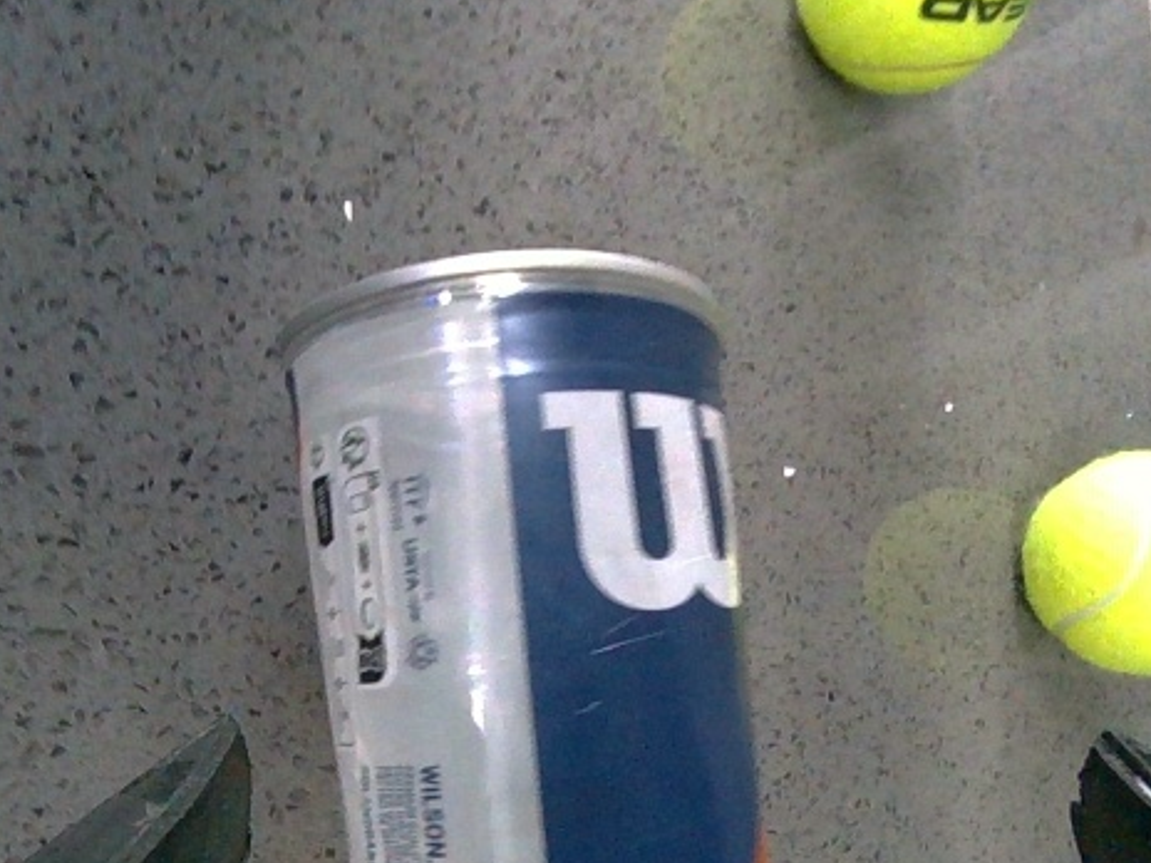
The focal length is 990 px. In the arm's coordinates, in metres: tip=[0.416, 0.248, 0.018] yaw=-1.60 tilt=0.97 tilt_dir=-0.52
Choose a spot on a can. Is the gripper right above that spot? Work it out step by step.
Can: pixel (546, 698)
Where the gripper would land: (541, 761)
Gap right in the image ≈ 0.000 m
Gap up in the image ≈ 0.007 m
Image right, in the arm's axes = (cos(yaw), sin(yaw)) = (cos(-1.60), sin(-1.60)) = (-0.029, -1.000)
Image up, in the arm's axes = (-sin(yaw), cos(yaw)) = (1.000, -0.029)
Move = gap right · image right + gap up · image up = 0.000 · (-0.029, -1.000) + 0.007 · (1.000, -0.029) = (0.007, 0.000) m
Goal = tip + move = (0.416, 0.248) + (0.007, 0.000) = (0.423, 0.248) m
Length of the move = √(0.007² + 0.000²) = 0.007 m
Lined up (within 0.02 m)? 0.007 < 0.02, so yes
